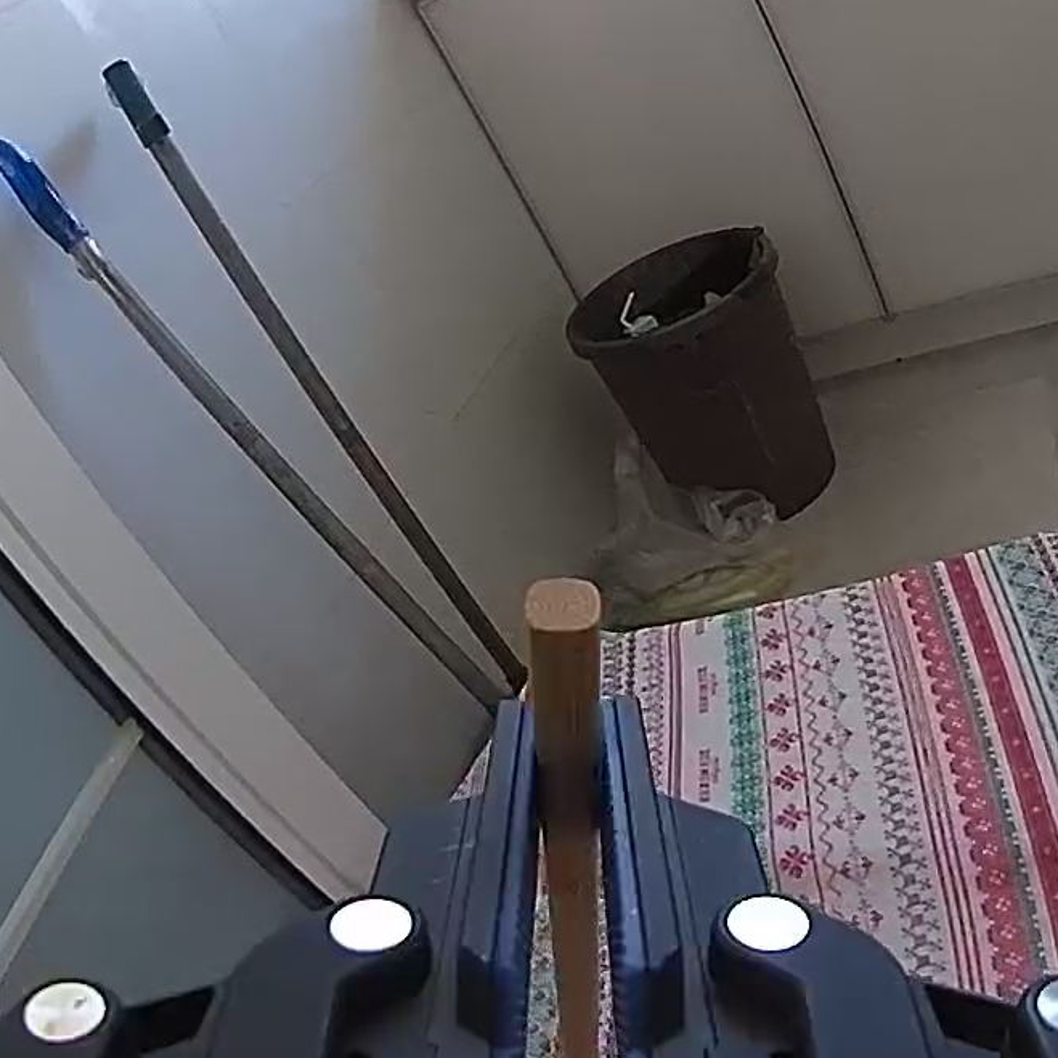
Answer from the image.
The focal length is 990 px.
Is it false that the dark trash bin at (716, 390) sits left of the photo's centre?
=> Yes.
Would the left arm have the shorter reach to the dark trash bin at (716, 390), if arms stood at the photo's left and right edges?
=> No.
